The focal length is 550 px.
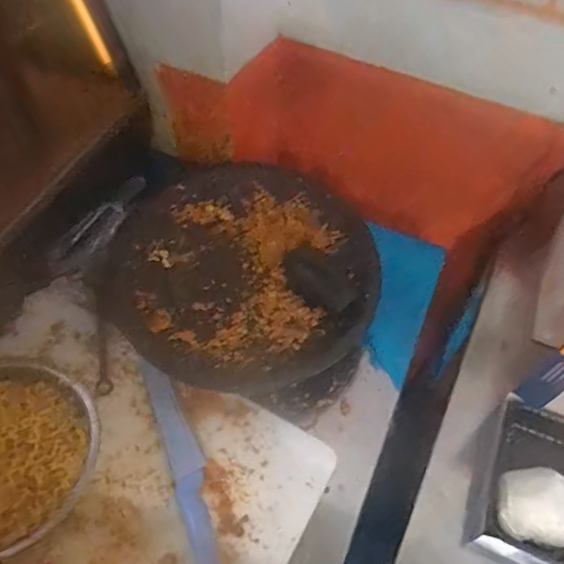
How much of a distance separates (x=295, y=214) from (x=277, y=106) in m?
0.195

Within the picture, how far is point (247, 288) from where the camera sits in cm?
70.0

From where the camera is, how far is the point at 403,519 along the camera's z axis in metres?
0.599

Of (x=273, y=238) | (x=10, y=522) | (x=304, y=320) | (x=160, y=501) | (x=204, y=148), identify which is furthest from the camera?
(x=204, y=148)

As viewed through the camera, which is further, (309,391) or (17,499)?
(309,391)

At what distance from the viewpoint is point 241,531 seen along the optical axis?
0.569 meters

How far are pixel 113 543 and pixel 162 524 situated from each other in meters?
0.050

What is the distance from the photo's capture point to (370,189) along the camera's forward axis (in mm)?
953

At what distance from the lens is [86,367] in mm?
674

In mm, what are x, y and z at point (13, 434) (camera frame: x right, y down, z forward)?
(-272, 155, 554)

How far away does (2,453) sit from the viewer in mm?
545

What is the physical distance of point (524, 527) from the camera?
1.812 feet

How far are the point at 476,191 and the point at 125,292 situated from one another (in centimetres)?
58.1

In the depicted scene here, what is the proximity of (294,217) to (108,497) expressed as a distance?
0.417m

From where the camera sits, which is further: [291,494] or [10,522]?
[291,494]

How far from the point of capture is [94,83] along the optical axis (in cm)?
67.7

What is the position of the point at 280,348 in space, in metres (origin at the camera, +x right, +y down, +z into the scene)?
(-0.001, 0.077, 0.638)

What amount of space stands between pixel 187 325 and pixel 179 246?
0.120 meters

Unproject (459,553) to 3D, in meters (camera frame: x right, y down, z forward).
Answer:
(0.190, 0.291, 0.587)

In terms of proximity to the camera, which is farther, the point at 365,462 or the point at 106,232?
the point at 106,232

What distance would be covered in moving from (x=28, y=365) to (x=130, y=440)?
5.44 inches

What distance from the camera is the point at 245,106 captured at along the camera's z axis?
82.5 centimetres

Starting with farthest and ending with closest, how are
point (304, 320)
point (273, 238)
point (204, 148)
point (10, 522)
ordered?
point (204, 148) → point (273, 238) → point (304, 320) → point (10, 522)
